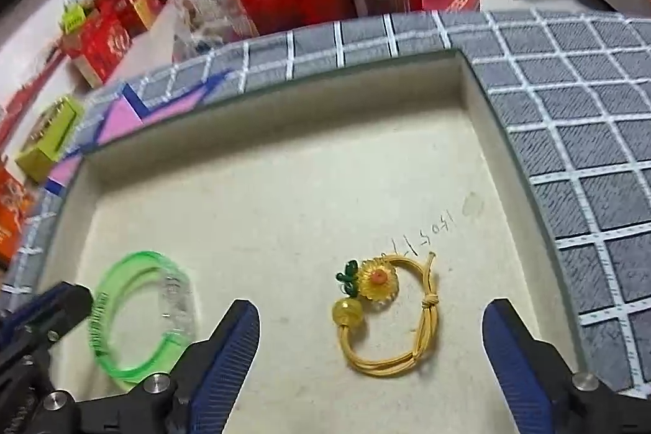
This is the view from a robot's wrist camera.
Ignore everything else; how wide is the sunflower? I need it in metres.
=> around 0.018 m
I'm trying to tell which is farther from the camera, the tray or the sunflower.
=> the tray
